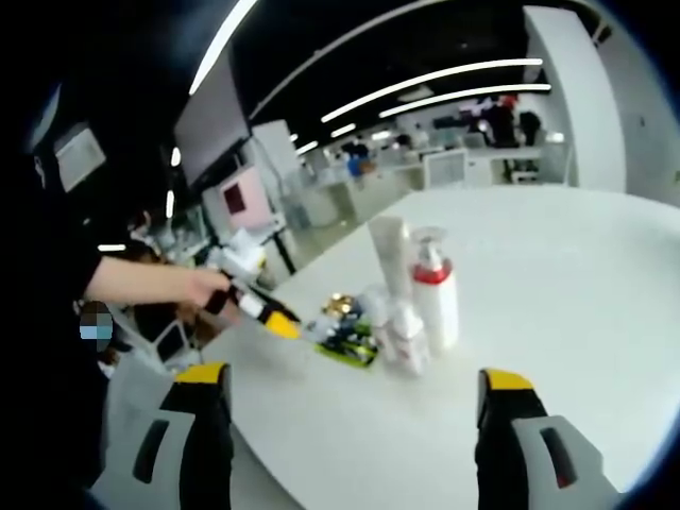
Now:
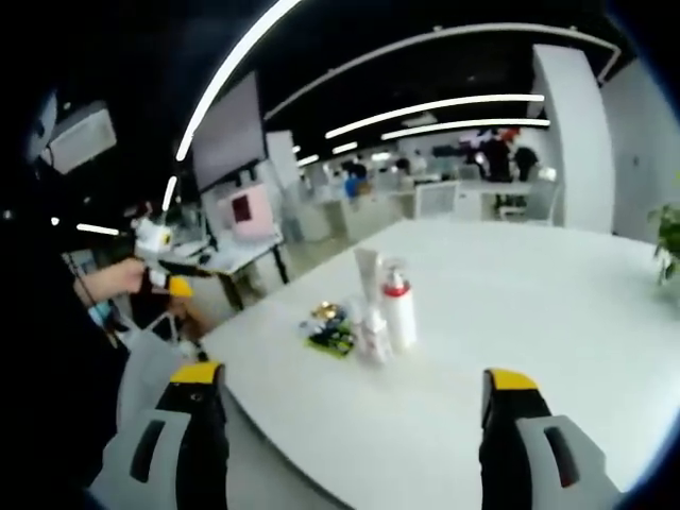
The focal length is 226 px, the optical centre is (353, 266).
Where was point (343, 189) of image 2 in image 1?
[346, 170]
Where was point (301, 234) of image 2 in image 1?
[307, 220]
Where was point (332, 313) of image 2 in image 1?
[345, 307]
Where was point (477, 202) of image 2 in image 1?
[487, 169]
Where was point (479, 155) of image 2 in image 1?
[482, 123]
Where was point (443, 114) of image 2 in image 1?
[439, 85]
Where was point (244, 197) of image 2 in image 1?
[236, 185]
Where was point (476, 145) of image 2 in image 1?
[477, 113]
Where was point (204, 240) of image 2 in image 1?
[205, 239]
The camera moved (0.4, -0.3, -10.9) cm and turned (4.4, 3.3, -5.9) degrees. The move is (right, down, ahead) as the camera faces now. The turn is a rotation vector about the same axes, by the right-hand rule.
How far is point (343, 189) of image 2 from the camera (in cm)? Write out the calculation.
In image 1: (346, 170)
Lens distortion: small
Without the rotation = (346, 170) rotated by (-4.4, -3.3, 5.9) degrees = (342, 189)
Parallax in x = 342 - 343 = -1 px, too small to triangulate
Estimated depth ≈ 314.6 cm
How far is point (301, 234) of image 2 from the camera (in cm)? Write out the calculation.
In image 1: (307, 220)
Lens distortion: small
Without the rotation = (307, 220) rotated by (-4.4, -3.3, 5.9) degrees = (298, 232)
Parallax in x = 298 - 301 = -3 px, too small to triangulate
Estimated depth ≈ 408.8 cm
